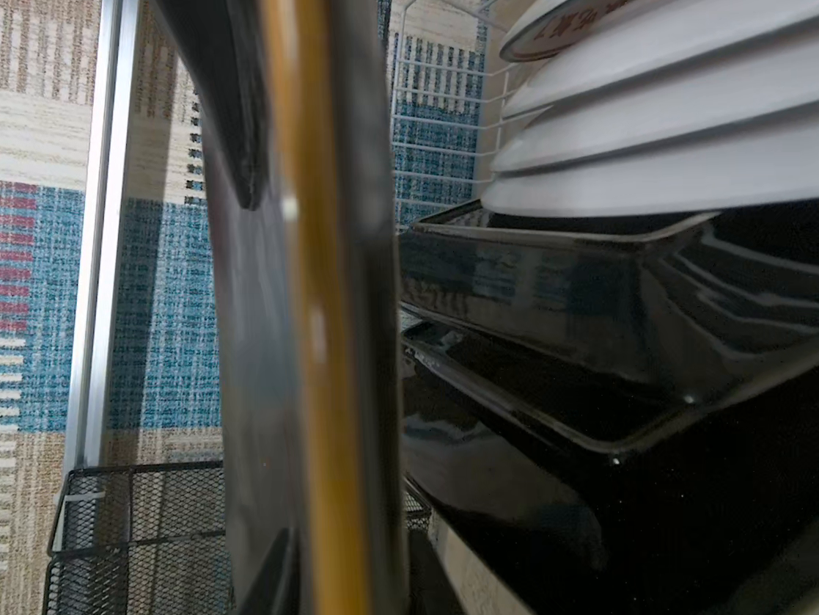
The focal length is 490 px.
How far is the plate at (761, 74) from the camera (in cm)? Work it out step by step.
Physical size ≈ 1.8 cm
Opposite edges: (779, 35), (797, 106)
Size in the image = √((797 - 779)² + (106 - 35)²) = 73 px
Distance from the camera = focal length · physical size / size in the image = 490 · 1.8 / 73 = 12.1 cm
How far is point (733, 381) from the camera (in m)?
0.087
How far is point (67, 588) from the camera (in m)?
0.328
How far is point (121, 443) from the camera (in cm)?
49.2
